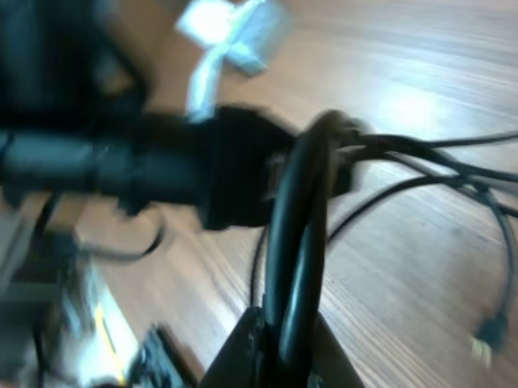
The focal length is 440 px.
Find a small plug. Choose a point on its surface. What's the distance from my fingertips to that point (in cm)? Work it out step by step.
Where the fingertips would meet: pixel (286, 330), depth ≈ 9.5 cm
Small plug: pixel (488, 338), depth ≈ 36.6 cm
Ahead = object depth - fingertip depth = 36.6 - 9.5 = 27.1 cm
Right of the fingertips ≈ 16.9 cm
Down from the fingertips ≈ 10.8 cm
Distance = sqrt(ahead^2 + right^2 + down^2) = sqrt(27.1^2 + 16.9^2 + 10.8^2) = 33.7 cm
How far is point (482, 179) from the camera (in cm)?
40.1
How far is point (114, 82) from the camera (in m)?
0.225
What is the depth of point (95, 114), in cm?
22.7
